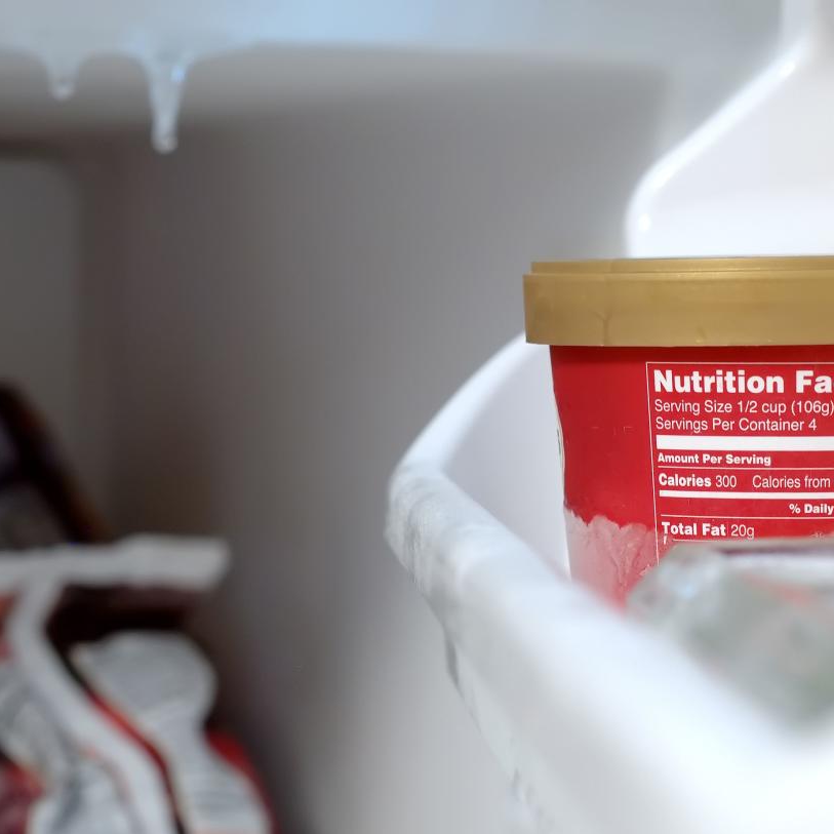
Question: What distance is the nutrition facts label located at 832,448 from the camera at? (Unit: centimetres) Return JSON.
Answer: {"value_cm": 37.2}

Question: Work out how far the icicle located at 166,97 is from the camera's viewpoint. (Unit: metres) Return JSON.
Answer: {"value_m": 0.481}

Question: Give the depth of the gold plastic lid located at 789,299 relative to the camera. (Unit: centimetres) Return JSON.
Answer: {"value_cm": 36.5}

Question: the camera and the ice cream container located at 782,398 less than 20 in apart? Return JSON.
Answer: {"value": true}

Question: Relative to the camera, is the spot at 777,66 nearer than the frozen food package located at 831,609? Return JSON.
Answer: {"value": false}

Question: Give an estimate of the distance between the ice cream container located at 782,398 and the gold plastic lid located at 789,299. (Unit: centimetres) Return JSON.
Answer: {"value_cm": 2.0}

